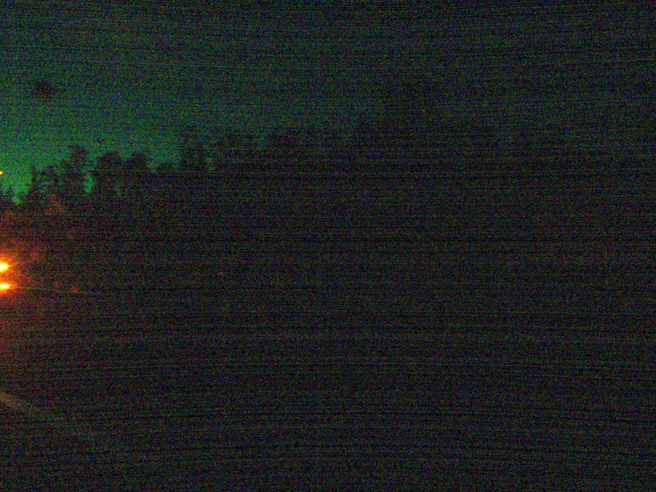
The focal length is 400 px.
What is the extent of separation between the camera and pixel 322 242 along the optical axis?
5253 centimetres

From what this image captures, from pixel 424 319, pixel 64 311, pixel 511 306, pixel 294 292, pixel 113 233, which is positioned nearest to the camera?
pixel 424 319

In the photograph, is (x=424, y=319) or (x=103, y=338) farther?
(x=424, y=319)

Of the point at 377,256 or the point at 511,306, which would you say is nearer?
the point at 511,306

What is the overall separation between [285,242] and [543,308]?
51.8 m

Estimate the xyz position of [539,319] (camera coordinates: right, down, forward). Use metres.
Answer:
(5.24, 1.76, 9.71)

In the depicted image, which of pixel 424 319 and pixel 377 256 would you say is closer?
pixel 424 319

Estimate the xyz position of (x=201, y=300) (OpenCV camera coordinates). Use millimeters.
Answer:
(-4403, 1825, 14251)

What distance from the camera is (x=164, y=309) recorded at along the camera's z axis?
471 inches

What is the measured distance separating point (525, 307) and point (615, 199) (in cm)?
3252

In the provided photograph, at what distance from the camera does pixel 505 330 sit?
8268mm

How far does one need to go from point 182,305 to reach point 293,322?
199 inches

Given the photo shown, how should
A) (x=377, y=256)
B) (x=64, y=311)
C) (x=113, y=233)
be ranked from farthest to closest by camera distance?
(x=113, y=233) > (x=377, y=256) > (x=64, y=311)

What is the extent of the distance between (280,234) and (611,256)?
48.0m

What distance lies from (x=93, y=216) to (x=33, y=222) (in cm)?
1425

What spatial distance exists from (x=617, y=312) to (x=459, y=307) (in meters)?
4.13

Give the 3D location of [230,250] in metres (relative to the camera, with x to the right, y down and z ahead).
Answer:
(-16.94, 0.72, 71.06)

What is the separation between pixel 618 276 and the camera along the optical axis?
15.5m

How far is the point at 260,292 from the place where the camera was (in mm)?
17066

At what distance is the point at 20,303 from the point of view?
13.8 meters

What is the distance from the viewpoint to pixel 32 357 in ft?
20.6

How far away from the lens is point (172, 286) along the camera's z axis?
2084 centimetres

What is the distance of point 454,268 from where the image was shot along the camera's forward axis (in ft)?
63.2
